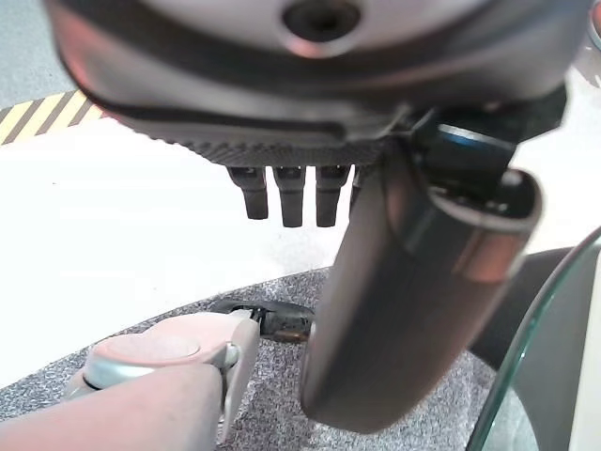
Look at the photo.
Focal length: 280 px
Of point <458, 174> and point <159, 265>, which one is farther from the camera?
point <159, 265>
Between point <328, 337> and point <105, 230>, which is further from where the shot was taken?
point <105, 230>
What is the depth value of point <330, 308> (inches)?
approx. 3.0 inches
